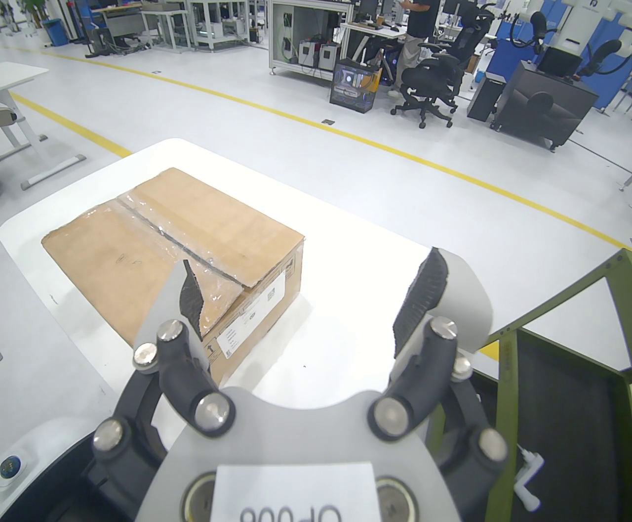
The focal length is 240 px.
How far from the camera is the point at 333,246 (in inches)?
22.12

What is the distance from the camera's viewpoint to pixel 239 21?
4.06m

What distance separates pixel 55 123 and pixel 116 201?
9.706 feet

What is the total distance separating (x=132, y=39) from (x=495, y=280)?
20.621 ft

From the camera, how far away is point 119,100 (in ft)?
8.11

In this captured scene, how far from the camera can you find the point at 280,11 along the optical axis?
2850mm

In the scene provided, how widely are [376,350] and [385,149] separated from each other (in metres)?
2.15

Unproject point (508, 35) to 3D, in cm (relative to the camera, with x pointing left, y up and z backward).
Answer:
(-280.0, 296.7, -286.5)

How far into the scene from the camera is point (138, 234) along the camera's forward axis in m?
0.34

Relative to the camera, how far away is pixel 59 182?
1565 mm

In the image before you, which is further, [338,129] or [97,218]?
[338,129]

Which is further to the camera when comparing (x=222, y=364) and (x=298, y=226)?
(x=298, y=226)

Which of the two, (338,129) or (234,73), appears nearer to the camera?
(338,129)

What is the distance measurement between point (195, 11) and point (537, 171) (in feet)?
17.67

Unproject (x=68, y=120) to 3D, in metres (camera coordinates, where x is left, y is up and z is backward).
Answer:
(2.316, 1.274, -2.140)

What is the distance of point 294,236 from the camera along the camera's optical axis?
35.3 cm

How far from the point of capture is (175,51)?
12.584ft

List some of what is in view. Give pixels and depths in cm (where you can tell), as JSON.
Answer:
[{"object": "box", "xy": [163, 232], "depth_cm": 34.8}, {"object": "dark green-framed rack", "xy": [558, 396]}]
